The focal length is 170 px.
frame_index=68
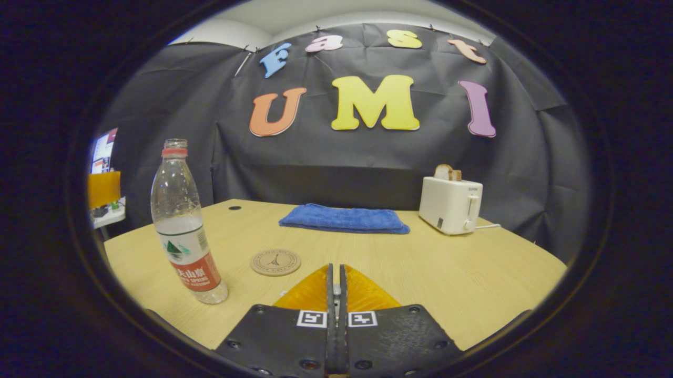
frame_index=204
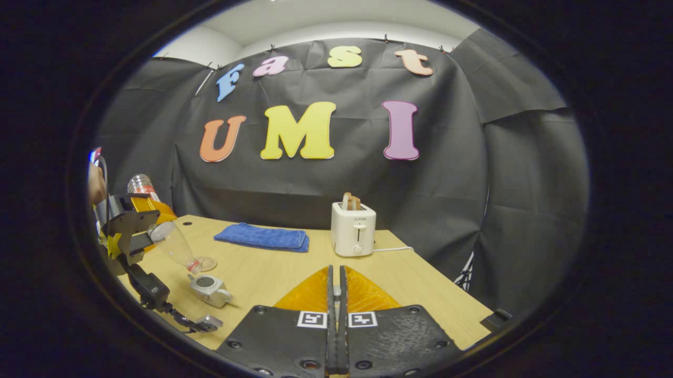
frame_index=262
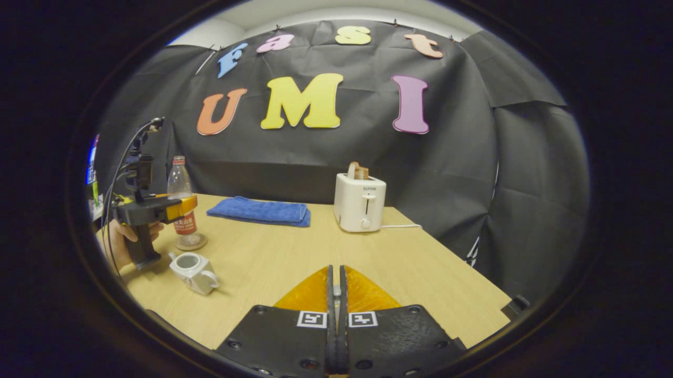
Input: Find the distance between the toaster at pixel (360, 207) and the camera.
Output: about 18.2 in
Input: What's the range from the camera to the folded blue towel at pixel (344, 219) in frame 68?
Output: about 19.3 in
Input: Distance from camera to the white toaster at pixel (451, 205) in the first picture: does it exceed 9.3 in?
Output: yes
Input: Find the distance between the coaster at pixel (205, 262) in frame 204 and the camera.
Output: about 13.4 in
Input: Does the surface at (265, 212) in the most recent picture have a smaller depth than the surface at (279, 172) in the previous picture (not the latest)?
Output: yes
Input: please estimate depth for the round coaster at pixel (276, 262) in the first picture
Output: about 10.6 in
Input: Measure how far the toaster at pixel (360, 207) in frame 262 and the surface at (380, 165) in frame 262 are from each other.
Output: about 11.5 in
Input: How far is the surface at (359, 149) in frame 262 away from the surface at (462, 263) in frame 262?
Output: about 22.8 in
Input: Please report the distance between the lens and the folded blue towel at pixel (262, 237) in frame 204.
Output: about 22.9 in
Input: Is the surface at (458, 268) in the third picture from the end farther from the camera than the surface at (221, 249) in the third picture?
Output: no
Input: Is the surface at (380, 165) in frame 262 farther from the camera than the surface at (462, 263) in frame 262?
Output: yes
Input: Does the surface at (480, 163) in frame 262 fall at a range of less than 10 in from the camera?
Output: no
